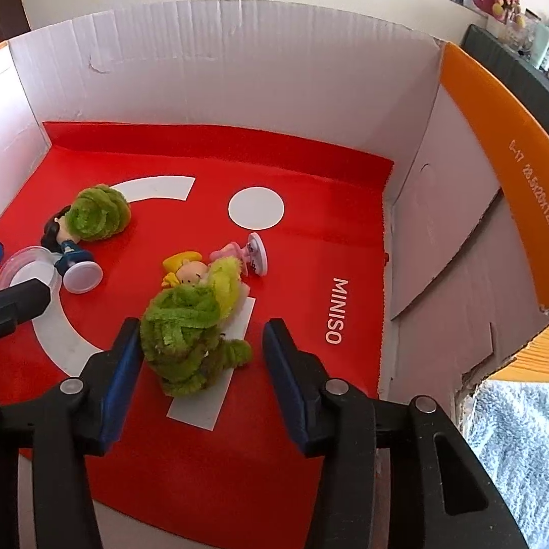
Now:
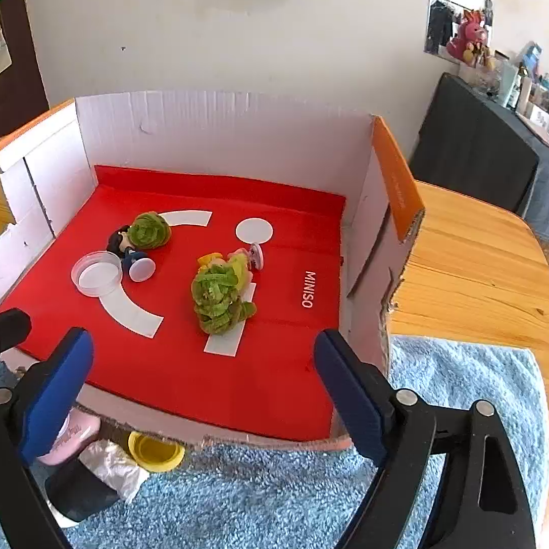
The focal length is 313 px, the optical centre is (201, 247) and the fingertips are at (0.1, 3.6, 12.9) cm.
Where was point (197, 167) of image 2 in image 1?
[175, 114]
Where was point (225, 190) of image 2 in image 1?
[215, 145]
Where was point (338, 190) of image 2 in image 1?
[382, 150]
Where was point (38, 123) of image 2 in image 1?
out of view
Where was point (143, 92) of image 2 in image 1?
[89, 15]
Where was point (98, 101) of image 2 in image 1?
[34, 37]
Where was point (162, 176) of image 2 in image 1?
[127, 129]
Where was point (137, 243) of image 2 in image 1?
[78, 234]
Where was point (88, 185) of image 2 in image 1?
[37, 148]
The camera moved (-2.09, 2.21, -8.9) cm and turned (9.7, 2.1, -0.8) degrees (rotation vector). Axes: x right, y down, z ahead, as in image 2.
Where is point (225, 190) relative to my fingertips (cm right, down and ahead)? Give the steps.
Match in image 1: (215, 145)
Lens distortion: small
Without the rotation = (215, 145) rotated by (-9.7, -2.1, 0.8) degrees = (204, 201)
Parallax in x = 204 - 225 = -21 px
Pixels from centre = 204 - 201 = 3 px
Depth = (focal length * move right - pixels from centre * move ahead) / parallax = (313 * (-2.09) - 3 * (-8.9)) / (-21) = (-654.17 - (-26.7)) / (-21) = -627.47 / (-21) = 29.9 cm
Right of the camera ≈ 2.3 cm
Down from the camera ≈ -5.6 cm
Offset = (right, down, depth) - fingertips = (2.3, -5.6, 29.9) - (0.1, 3.6, 12.9) = (2.2, -9.2, 17.0) cm
Is that point where the fingertips would close? no
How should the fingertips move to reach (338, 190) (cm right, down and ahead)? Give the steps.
Match in image 1: (382, 150)
Lens distortion: too large to triangulate
Depth ≈ 25.0 cm
Right of the camera ≈ 11.9 cm
Down from the camera ≈ -5.0 cm
Offset = (right, down, depth) - fingertips = (11.9, -5.0, 25.0) - (0.1, 3.6, 12.9) = (11.8, -8.6, 12.1) cm
Is that point where the fingertips would close? no
